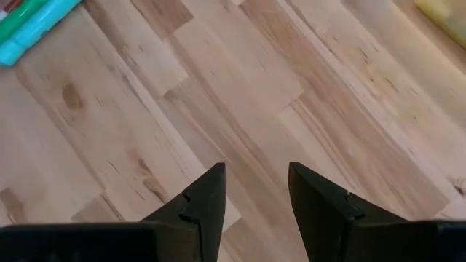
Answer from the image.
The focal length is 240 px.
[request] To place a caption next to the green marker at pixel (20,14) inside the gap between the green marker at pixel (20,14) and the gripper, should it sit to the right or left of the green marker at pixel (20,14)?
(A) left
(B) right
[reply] B
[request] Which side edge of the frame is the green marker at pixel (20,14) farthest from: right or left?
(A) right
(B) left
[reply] A
